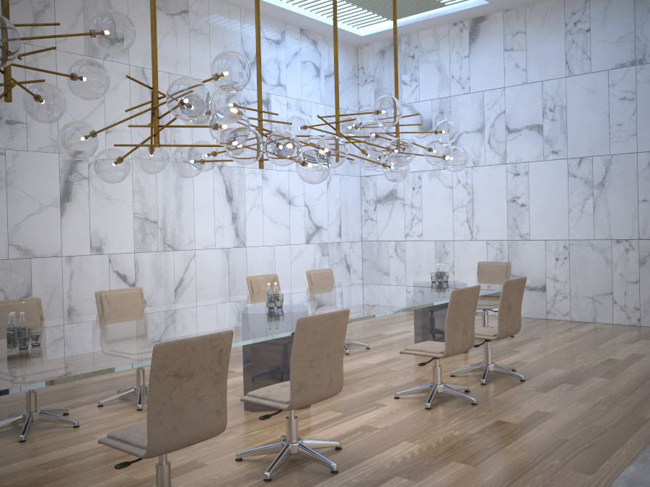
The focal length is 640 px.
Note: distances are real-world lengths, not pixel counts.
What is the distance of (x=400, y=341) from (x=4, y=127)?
542 centimetres

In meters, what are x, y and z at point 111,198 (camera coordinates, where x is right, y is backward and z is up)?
(-2.76, -8.32, 0.58)

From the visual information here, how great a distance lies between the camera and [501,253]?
413 inches

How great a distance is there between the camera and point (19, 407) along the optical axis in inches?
225

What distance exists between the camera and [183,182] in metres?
9.18

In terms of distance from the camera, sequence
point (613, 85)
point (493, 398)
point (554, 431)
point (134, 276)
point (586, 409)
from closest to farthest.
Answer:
point (554, 431)
point (586, 409)
point (493, 398)
point (134, 276)
point (613, 85)

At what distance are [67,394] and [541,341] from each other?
18.3 feet

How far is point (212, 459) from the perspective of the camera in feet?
14.0

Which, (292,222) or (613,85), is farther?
(292,222)

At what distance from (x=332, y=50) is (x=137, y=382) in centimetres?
781

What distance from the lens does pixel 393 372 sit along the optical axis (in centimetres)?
665

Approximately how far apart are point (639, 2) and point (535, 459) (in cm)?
754

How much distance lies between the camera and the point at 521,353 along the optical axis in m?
7.46

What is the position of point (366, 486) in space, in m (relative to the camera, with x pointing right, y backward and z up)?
(0.24, -3.76, -1.43)

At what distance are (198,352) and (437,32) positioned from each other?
30.6 ft

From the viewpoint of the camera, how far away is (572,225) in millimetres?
9723

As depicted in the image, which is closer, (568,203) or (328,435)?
(328,435)

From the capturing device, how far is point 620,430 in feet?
15.2

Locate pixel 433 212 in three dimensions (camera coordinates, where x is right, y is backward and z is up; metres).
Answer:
(1.92, -11.31, 0.54)

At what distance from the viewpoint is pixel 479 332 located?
6.27 metres

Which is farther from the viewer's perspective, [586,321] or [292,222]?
[292,222]

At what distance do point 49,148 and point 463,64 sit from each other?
6.74 meters

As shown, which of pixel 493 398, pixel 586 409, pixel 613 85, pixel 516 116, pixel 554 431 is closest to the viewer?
pixel 554 431
